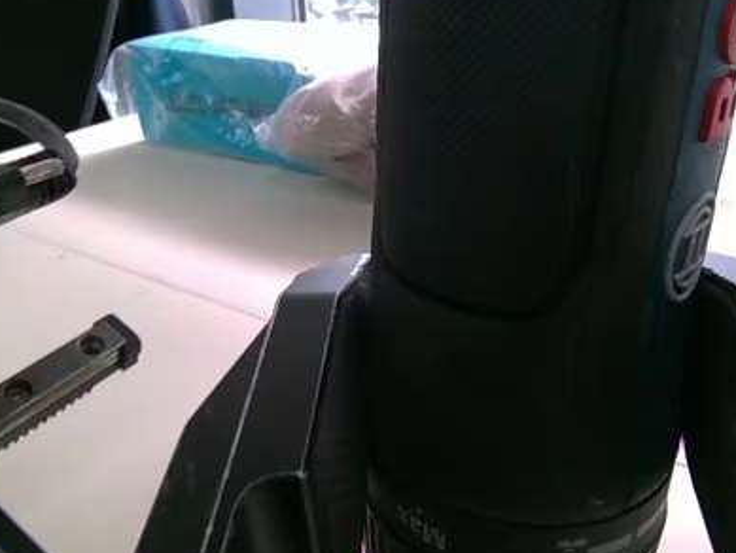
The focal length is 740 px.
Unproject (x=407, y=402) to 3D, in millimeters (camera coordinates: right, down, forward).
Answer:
(4, 14, 80)

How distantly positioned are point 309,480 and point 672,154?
0.135 ft

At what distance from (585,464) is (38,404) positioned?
4.97 inches

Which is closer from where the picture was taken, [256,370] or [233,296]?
[256,370]

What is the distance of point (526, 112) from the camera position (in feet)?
0.204

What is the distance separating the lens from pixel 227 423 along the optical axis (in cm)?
6.6

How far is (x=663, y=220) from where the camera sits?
6.5 cm

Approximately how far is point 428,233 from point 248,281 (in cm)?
37.1

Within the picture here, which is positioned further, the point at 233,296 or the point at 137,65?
the point at 137,65

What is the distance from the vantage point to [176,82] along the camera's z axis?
2.057ft

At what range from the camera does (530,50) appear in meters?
0.060

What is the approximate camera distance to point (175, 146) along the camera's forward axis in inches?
26.09

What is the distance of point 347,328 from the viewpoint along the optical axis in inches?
3.14

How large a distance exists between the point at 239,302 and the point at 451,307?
35.0 centimetres

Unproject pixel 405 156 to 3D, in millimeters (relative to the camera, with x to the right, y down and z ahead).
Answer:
(4, -11, 71)

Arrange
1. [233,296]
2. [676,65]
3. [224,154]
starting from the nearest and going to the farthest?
[676,65]
[233,296]
[224,154]

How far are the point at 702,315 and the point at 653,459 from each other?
0.054 ft

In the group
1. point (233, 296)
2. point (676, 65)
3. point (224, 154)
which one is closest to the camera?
point (676, 65)

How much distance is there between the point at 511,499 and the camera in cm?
7.8

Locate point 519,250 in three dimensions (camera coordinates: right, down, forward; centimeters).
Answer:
(1.4, -0.2, 6.7)

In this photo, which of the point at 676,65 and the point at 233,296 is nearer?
the point at 676,65

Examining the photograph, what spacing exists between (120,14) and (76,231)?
0.629m

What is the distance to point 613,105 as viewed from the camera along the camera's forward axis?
60mm
